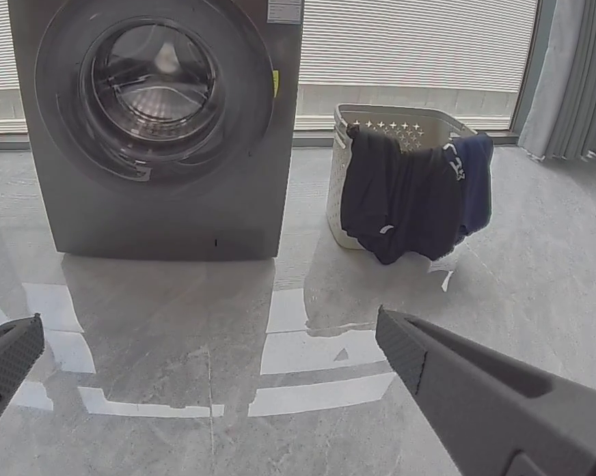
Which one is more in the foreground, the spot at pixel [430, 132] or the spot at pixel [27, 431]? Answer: the spot at pixel [27, 431]
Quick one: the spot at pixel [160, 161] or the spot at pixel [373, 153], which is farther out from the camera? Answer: the spot at pixel [373, 153]
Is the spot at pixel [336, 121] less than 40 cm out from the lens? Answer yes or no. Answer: no
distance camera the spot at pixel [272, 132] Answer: 72.6 cm
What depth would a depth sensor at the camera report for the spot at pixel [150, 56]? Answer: 59.5 cm
